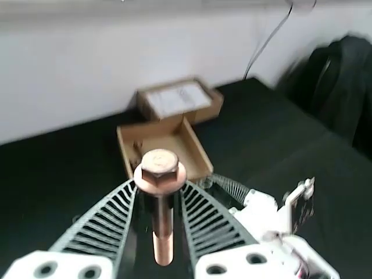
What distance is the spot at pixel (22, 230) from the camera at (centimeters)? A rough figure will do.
Depth: 40 centimeters.
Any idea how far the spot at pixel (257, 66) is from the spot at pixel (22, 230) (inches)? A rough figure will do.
The distance is about 29 inches.
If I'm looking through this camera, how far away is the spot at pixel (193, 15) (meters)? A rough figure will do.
About 0.57 meters from the camera.
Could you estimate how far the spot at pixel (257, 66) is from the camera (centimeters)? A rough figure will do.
Depth: 83 centimeters.
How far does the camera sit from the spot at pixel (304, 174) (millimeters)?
605 millimeters, roughly.
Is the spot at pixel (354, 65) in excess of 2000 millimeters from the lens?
nope
